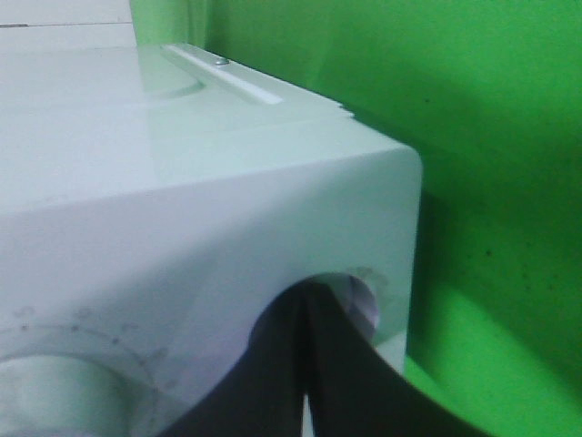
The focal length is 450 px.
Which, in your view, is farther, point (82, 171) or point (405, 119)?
point (405, 119)

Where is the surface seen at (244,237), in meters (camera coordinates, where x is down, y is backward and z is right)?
(0.007, -0.096, -0.010)

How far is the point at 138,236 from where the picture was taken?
0.289 feet

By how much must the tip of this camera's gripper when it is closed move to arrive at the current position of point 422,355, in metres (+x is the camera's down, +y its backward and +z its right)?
(0.017, -0.024, 0.041)

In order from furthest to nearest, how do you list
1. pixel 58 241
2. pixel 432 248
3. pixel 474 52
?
pixel 432 248
pixel 474 52
pixel 58 241

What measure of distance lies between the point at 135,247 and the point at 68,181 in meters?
0.019

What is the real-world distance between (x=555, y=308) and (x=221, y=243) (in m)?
0.072

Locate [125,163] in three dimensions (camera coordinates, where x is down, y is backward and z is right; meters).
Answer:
(-0.008, -0.099, -0.036)

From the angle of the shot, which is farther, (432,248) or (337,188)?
(432,248)

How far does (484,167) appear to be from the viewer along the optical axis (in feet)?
0.353

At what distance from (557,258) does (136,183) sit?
87mm

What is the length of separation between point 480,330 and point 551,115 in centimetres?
5.9

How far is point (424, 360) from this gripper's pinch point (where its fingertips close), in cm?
5.1

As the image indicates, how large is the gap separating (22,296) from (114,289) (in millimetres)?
15

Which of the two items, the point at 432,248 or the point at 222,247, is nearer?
the point at 222,247

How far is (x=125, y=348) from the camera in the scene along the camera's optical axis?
92mm

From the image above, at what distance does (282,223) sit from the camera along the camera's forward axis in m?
0.099

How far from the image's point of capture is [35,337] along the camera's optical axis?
8.5cm

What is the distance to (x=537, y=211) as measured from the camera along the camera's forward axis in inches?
3.83

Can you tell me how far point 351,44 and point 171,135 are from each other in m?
0.074

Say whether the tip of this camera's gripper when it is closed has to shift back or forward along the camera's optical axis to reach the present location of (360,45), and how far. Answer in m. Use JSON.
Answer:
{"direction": "forward", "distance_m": 0.030}

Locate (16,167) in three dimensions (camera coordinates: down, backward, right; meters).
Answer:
(-0.007, -0.096, -0.058)

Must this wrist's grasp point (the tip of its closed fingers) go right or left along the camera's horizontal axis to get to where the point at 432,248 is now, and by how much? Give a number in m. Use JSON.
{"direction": "right", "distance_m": 0.040}

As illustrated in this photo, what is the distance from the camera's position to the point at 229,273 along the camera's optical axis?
9.7cm

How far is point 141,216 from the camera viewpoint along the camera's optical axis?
0.287ft

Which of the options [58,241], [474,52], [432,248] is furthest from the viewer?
[432,248]

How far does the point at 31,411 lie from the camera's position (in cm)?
7.9
